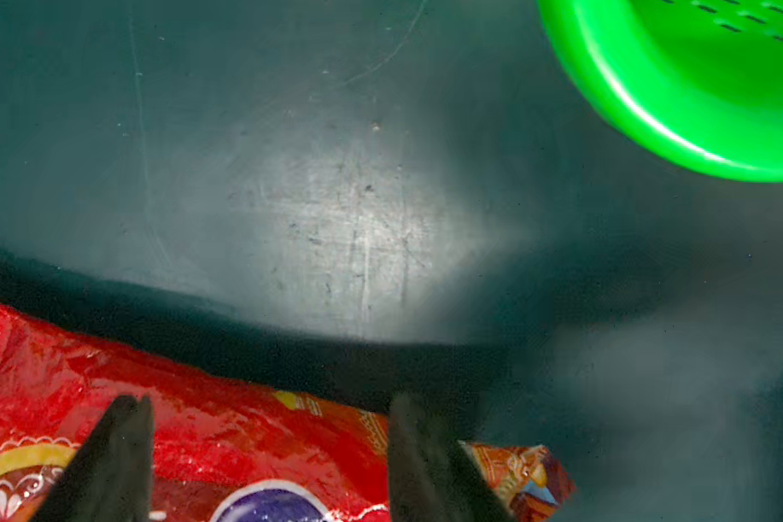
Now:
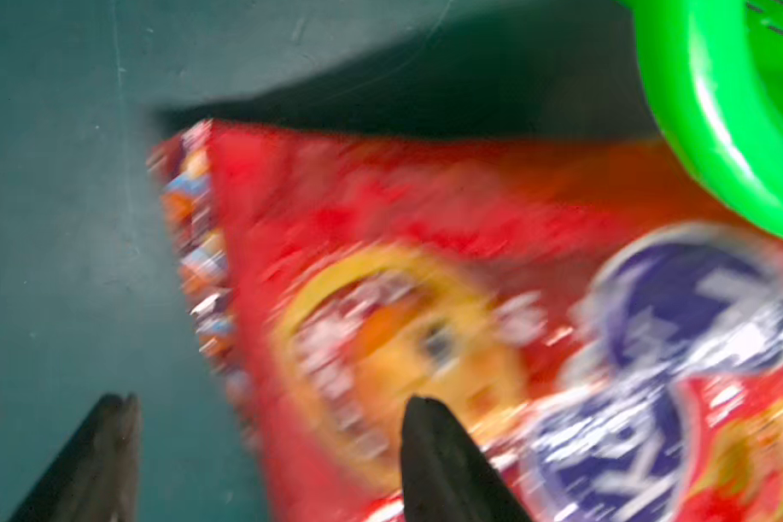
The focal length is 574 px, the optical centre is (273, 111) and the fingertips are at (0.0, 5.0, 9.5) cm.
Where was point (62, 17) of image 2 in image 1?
[87, 31]
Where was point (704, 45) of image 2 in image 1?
[584, 2]
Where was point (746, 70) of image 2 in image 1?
[626, 21]
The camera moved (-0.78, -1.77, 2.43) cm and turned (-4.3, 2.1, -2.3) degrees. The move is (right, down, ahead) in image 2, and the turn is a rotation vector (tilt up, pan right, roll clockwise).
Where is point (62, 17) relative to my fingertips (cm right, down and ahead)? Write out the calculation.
Same point in image 1: (87, 31)
Lens distortion: small
With the camera's turn undone = (87, 31) rotated by (4.3, -2.1, 2.3) degrees = (65, -23)
Shift in y = -23 − 17 = -40 px
Pixels from centre = -23 − 111 = -134 px
Depth = (focal length × move down − pixels from centre × move ahead) ÷ shift = (574 × (-1.77) − (-134) × 2.43) ÷ (-40) = (-1015.98 − (-325.62)) ÷ (-40) = -690.36 ÷ (-40) = 17.3 cm
Right of the camera = (x − centre x) × depth ÷ focal length = (62 − 273) × 17.3 ÷ 574 = -6.4 cm
Down from the camera = (y − centre y) × depth ÷ focal length = (17 − 111) × 17.3 ÷ 574 = -2.8 cm
From the fingertips = (right, down, depth) − fingertips = (-6.4, -2.8, 17.3) − (0.0, 5.0, 9.5) = (-6.4, -7.8, 7.8) cm
Would the fingertips close on that exact spot? no
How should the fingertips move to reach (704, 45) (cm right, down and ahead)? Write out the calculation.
Same point in image 1: (584, 2)
Lens distortion: small
With the camera's turn undone = (584, 2) rotated by (4.3, -2.1, 2.3) degrees = (567, -29)
Shift in x = 567 − 704 = -137 px
Pixels from centre = 567 − 273 = 294 px
Depth = (focal length × move right − pixels from centre × move ahead) ÷ shift = (574 × (-0.78) − 294 × 2.43) ÷ (-137) = (-447.72 − 714.42) ÷ (-137) = -1162.14 ÷ (-137) = 8.5 cm
Right of the camera = (x − centre x) × depth ÷ focal length = (704 − 273) × 8.5 ÷ 574 = 6.4 cm
Down from the camera = (y − centre y) × depth ÷ focal length = (45 − 111) × 8.5 ÷ 574 = -1.0 cm
From the fingertips = (right, down, depth) − fingertips = (6.4, -1.0, 8.5) − (0.0, 5.0, 9.5) = (6.4, -6.0, -1.0) cm
Would the fingertips close on that exact spot? no
